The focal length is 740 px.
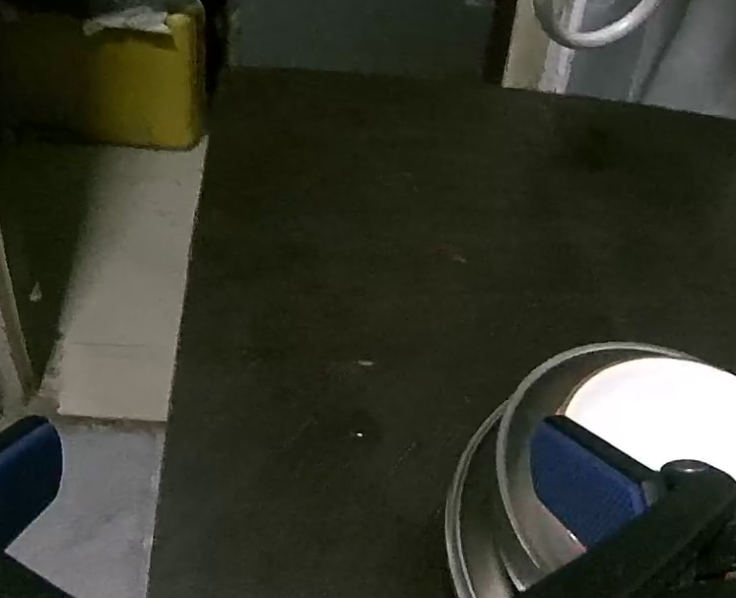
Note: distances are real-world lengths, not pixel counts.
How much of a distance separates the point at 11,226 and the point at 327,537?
3.052ft

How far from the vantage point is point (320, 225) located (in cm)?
40.5

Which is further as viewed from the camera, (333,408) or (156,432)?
(156,432)

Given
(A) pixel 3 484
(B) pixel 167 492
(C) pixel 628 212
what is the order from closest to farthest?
(A) pixel 3 484 < (B) pixel 167 492 < (C) pixel 628 212

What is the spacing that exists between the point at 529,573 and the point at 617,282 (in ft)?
0.77

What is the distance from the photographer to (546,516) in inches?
8.45

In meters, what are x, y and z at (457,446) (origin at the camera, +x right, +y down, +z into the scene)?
(0.038, 0.061, 0.302)

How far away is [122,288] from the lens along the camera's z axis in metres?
1.41

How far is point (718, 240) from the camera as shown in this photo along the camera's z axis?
1.476 feet

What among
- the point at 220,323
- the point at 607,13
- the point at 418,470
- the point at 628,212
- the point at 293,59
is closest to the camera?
the point at 418,470

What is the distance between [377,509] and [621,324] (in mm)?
175

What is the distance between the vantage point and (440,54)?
1.19m

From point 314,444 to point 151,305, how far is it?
1.16 meters

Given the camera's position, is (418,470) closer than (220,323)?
Yes

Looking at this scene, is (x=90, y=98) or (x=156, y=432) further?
(x=90, y=98)

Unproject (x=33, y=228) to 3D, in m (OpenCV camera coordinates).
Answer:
(-0.726, -0.148, 1.488)

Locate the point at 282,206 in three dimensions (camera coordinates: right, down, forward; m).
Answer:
(-0.048, -0.052, 0.413)

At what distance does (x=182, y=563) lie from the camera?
0.24m

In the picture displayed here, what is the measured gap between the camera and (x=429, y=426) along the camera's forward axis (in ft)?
1.01

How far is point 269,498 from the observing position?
271 mm

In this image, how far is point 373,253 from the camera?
392mm

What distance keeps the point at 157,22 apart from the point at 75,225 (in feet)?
1.61

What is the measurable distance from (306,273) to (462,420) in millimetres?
114
